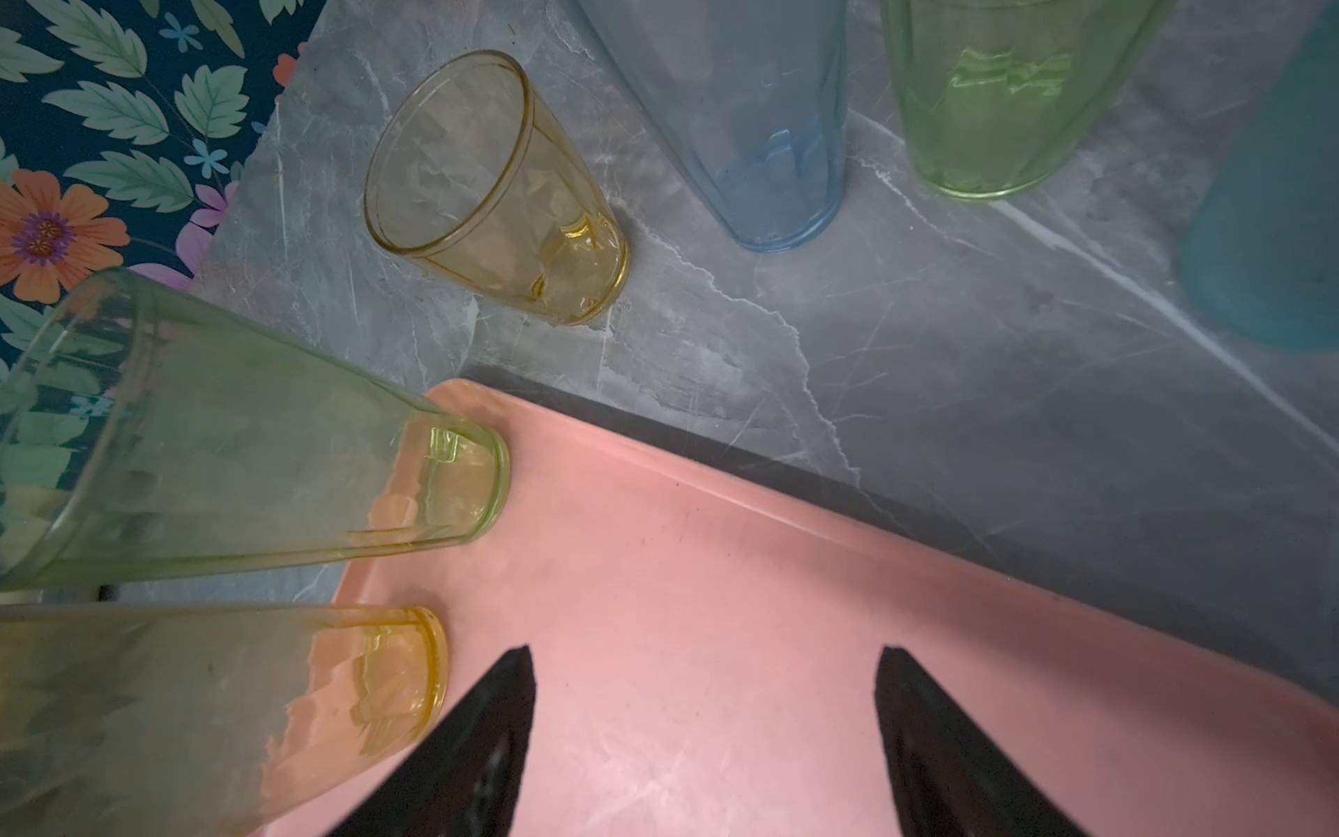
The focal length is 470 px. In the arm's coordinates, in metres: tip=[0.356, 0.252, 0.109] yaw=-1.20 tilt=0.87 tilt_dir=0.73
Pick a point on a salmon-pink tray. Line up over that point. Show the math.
Salmon-pink tray: at (704, 605)
Going straight down, the gripper lands at: (790, 627)
Error right in the image ≈ -0.034 m
Error up in the image ≈ 0.007 m
Image right, in the arm's axes = (cos(yaw), sin(yaw)) = (cos(-1.20), sin(-1.20)) = (0.362, -0.932)
Image up, in the arm's axes = (-sin(yaw), cos(yaw)) = (0.932, 0.362)
Move = error right × image right + error up × image up = -0.034 × (0.362, -0.932) + 0.007 × (0.932, 0.362) = (-0.006, 0.034) m
New position = tip + move = (0.356, 0.252) + (-0.006, 0.034) = (0.350, 0.286) m
Distance to move = √((-0.006)² + 0.034²) = 0.035 m
Lined up before moving (within 0.02 m)? 0.035 ≥ 0.02, so no
